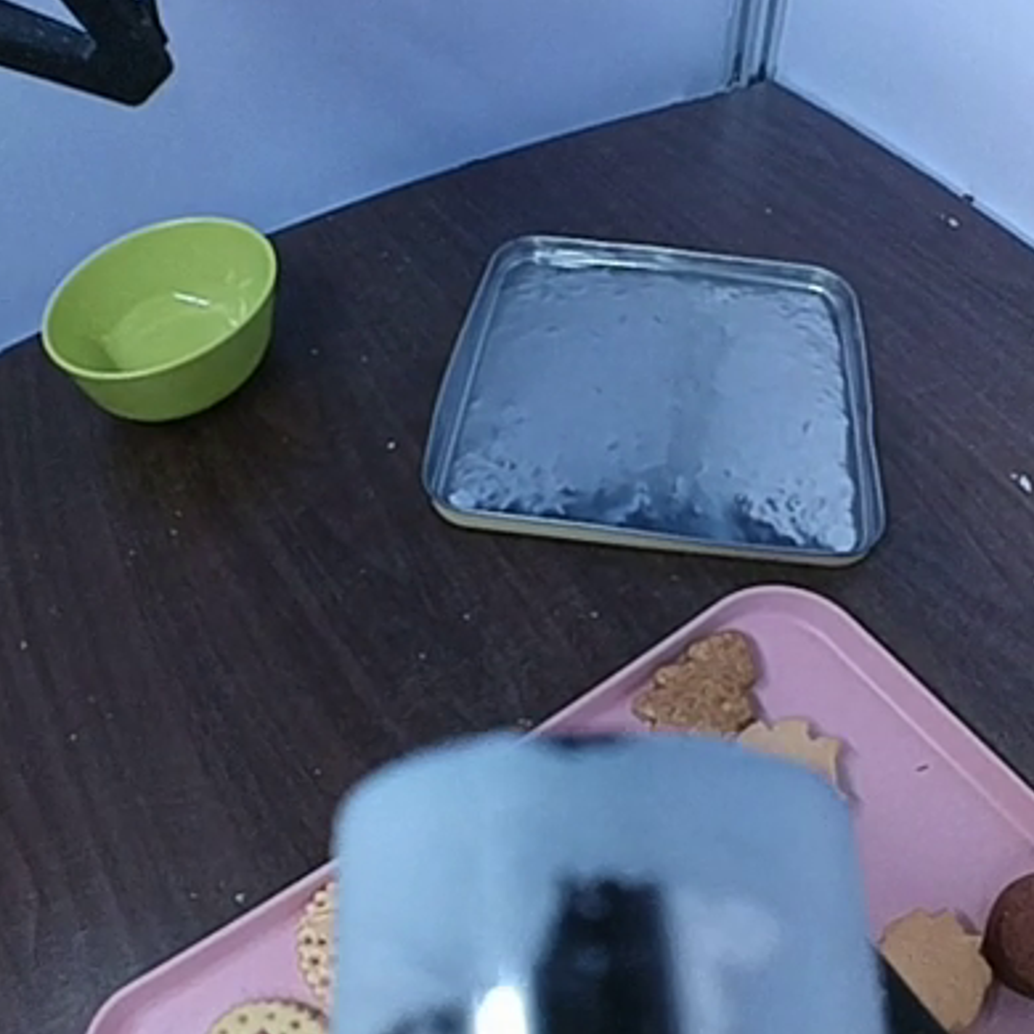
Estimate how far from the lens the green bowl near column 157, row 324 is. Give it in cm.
The z-distance from the camera to the green bowl near column 157, row 324 is 39.5cm.
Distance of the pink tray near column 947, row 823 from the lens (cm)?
The z-distance from the camera to the pink tray near column 947, row 823 is 27.9cm.
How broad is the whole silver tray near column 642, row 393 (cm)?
The real-world width of the whole silver tray near column 642, row 393 is close to 19.2cm.
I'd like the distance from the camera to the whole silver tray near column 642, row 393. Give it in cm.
The estimated depth of the whole silver tray near column 642, row 393 from the camera is 39.9cm.
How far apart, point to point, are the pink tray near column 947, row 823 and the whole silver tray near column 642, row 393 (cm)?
As the crow flies, the pink tray near column 947, row 823 to the whole silver tray near column 642, row 393 is 22.2cm.
